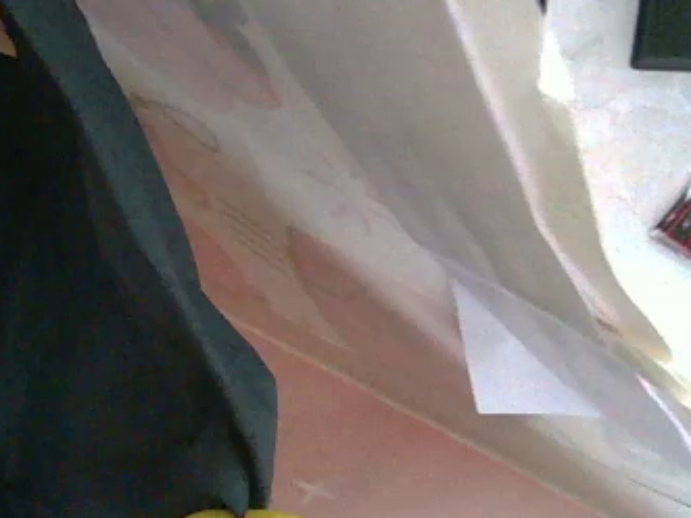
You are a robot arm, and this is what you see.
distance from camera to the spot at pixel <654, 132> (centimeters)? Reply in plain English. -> 55.2 cm.
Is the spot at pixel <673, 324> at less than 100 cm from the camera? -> Yes
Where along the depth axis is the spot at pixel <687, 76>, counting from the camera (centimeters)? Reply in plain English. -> About 56.2 cm.
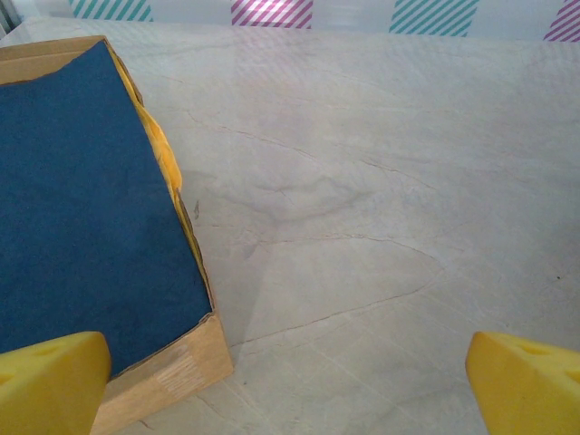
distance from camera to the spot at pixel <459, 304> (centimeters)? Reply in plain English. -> 17.3 cm.
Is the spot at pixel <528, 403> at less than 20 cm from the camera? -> Yes
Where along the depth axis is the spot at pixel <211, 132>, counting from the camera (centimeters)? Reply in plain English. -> About 25.3 cm.
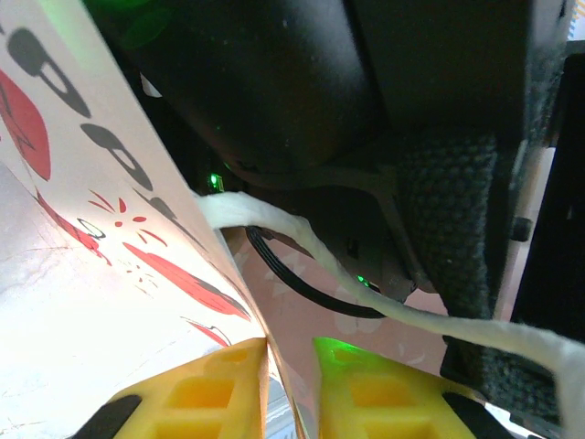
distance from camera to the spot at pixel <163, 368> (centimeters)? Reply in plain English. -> 32.8 cm.
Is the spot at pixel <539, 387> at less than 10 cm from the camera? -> Yes
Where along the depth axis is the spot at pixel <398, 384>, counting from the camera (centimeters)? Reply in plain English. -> About 6.9 cm.
